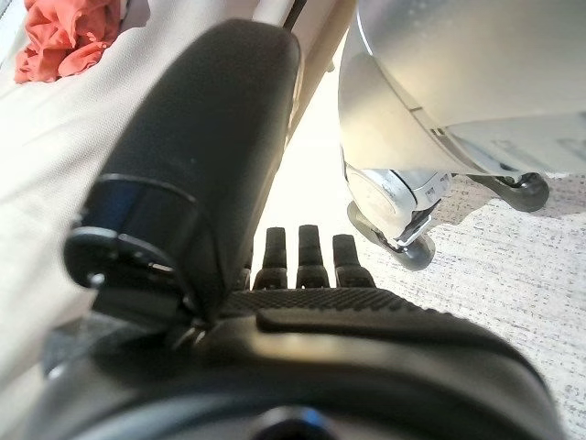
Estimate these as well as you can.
Which one is more in the foreground, pixel x=115, y=69 or pixel x=403, y=286? -> Pixel x=115, y=69 is the nearer one.
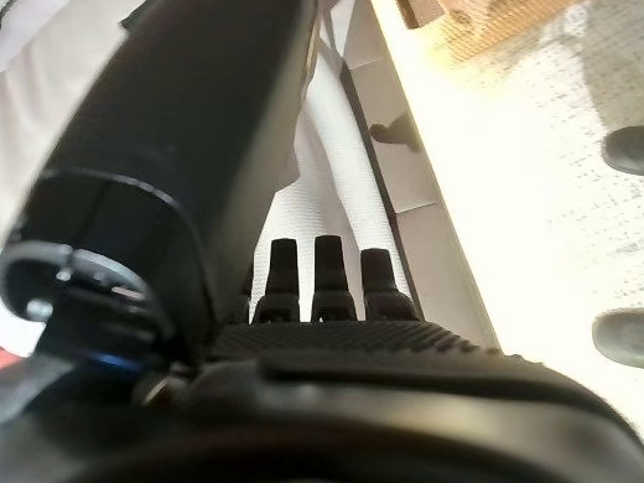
Which one is more in the foreground, pixel x=436, y=226 or pixel x=443, y=166? -> Pixel x=436, y=226 is the nearer one.
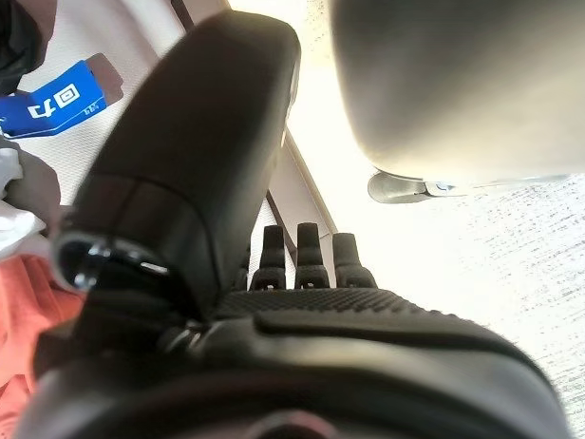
Which one is more in the foreground, pixel x=23, y=116 or pixel x=202, y=8? -> Pixel x=23, y=116 is the nearer one.
